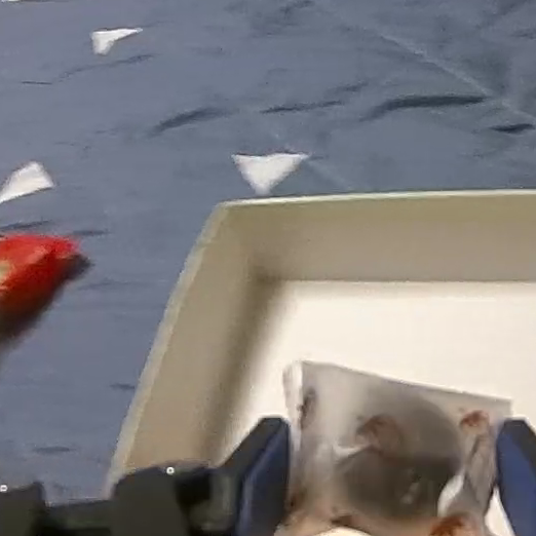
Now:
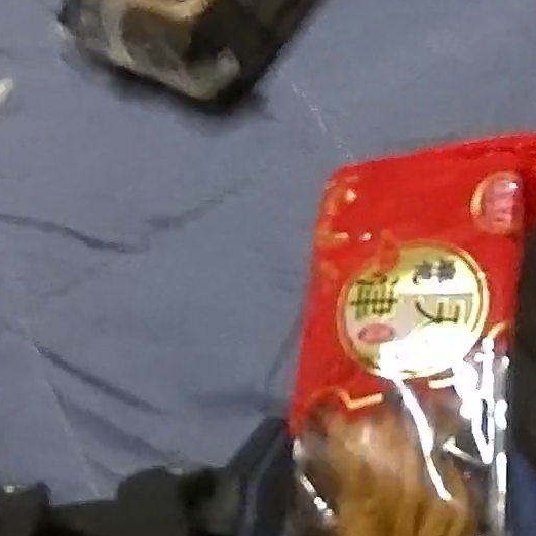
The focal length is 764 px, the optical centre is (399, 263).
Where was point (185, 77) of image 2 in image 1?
out of view
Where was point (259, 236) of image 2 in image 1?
out of view
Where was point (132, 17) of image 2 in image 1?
out of view
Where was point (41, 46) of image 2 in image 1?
out of view
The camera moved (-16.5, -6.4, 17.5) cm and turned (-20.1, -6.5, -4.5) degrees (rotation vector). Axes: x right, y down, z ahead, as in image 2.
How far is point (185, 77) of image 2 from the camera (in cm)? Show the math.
Same point in image 1: out of view, so can't triangulate
Depth by eye ≈ 20.7 cm
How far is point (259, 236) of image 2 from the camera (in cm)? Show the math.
Same point in image 1: out of view, so can't triangulate
Depth by eye ≈ 19.8 cm
